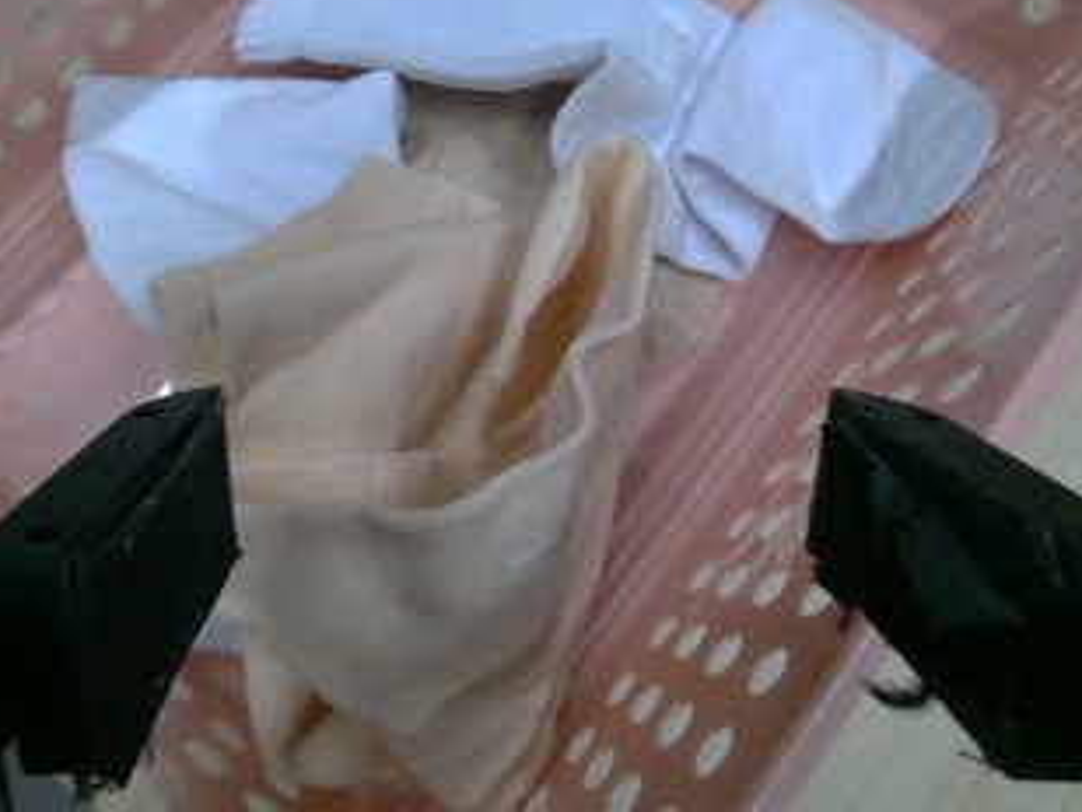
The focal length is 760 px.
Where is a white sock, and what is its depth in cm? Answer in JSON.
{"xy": [838, 120], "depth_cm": 20.5}
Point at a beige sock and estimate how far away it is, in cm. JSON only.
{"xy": [414, 334], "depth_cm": 15.0}
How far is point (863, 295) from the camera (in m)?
0.201
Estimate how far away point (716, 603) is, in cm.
15.4
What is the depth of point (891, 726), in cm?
18.7
